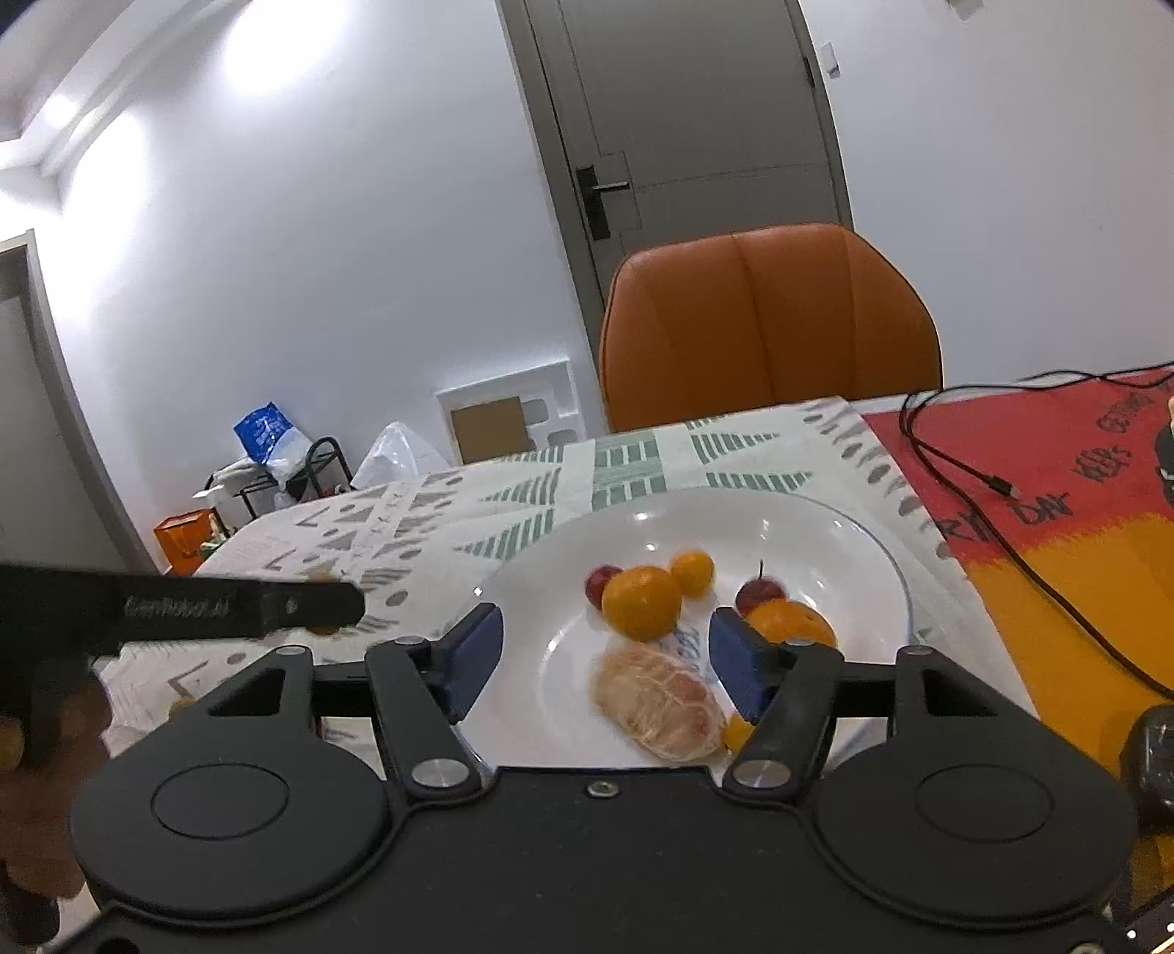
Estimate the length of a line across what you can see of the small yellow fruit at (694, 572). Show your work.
Physical span ≈ 2.3 cm
Edge pixels: (682, 552), (706, 591)
Apparent span = √((706 − 682)² + (591 − 552)²) = 46 px
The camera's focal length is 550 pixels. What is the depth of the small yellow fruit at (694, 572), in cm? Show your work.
Depth = focal length × physical span / apparent span = 550 × 2.3 / 46 = 27.5 cm
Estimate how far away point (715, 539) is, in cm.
29.7
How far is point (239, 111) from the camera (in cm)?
130.2
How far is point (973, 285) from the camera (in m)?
0.896
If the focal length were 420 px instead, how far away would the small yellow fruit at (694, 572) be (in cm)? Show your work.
Depth = focal length × physical span / apparent span = 420 × 2.3 / 46 = 21.0 cm
